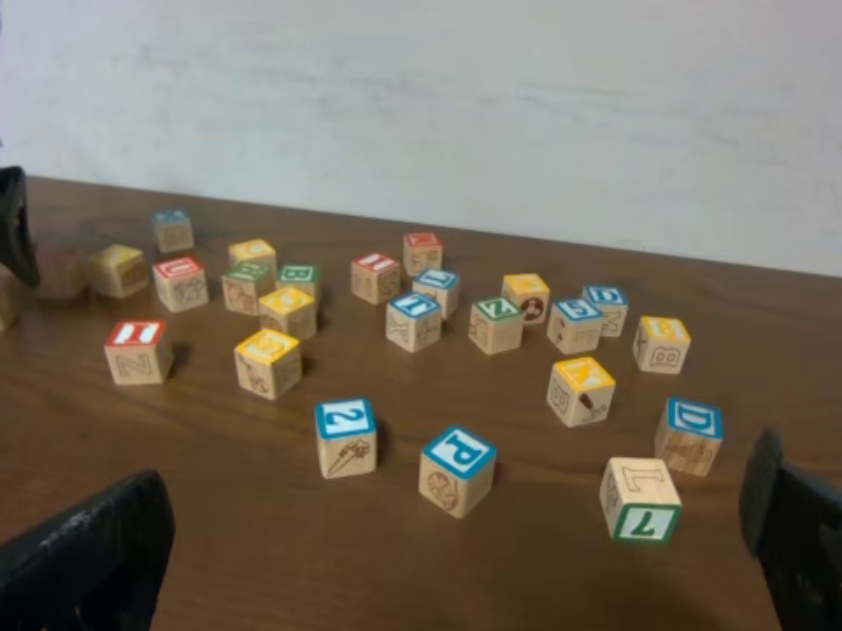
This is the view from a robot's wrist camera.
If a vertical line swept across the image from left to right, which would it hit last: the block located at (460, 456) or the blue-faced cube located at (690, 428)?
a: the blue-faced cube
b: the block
a: the blue-faced cube
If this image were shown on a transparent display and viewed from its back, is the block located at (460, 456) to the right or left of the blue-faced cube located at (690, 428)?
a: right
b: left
a: right
